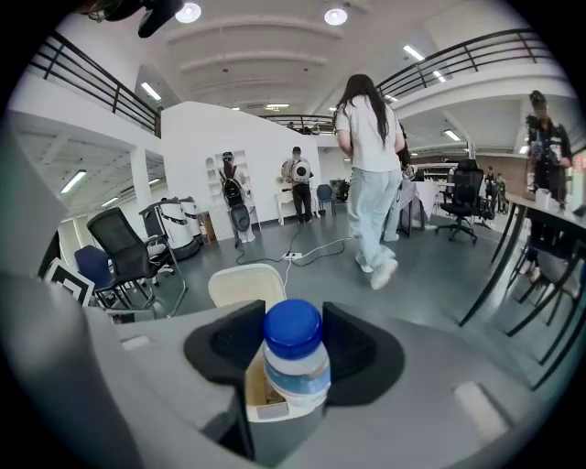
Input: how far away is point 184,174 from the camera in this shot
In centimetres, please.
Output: 248.4
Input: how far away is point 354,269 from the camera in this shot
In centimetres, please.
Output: 120.7
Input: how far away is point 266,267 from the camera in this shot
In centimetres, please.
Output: 30.5
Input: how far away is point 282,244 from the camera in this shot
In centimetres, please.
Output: 205.8
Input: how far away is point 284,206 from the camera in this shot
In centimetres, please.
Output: 348.7
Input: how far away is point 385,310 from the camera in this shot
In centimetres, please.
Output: 72.9
